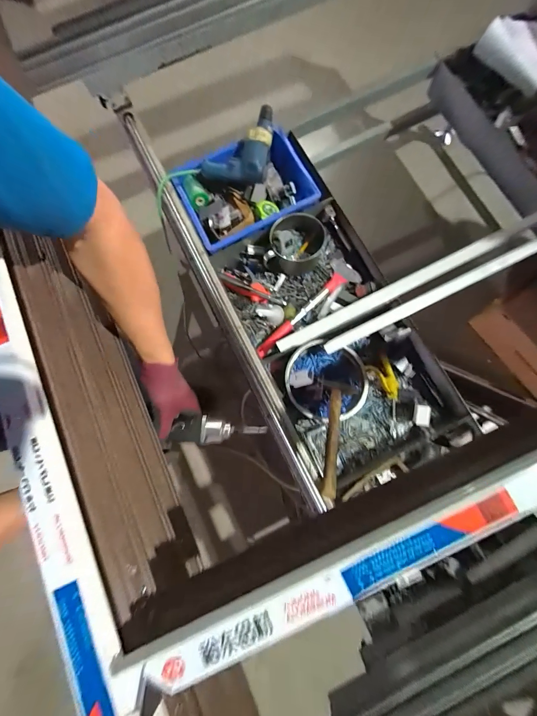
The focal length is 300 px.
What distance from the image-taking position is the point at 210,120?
65.59 inches

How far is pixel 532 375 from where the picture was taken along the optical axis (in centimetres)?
115.8

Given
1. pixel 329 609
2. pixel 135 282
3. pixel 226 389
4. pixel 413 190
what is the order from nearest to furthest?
pixel 329 609 < pixel 135 282 < pixel 226 389 < pixel 413 190

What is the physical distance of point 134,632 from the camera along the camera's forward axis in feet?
0.892

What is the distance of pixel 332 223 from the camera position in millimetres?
878

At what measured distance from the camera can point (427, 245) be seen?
1.380m

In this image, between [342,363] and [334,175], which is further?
[334,175]

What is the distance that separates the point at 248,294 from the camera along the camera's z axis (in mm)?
830

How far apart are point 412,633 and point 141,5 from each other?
1.319 m

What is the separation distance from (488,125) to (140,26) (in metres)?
1.020

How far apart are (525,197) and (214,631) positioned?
1.295m

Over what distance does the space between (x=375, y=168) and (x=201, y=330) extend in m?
1.335

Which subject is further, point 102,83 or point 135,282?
point 102,83

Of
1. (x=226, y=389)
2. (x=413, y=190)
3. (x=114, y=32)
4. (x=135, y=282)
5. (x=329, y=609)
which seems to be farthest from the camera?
(x=413, y=190)

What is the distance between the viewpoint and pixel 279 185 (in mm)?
892

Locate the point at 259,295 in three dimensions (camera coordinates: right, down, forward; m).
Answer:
(-0.026, -0.172, 0.827)

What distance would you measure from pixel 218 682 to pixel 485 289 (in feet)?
4.573

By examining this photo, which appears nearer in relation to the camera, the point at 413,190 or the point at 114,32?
the point at 114,32

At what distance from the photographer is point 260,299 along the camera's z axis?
2.787ft

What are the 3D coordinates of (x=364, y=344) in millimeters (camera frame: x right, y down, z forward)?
(266, -37, 834)

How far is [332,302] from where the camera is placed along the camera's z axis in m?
0.836

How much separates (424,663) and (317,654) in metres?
0.946

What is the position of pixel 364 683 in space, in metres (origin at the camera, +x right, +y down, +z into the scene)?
(0.139, 0.469, 0.431)
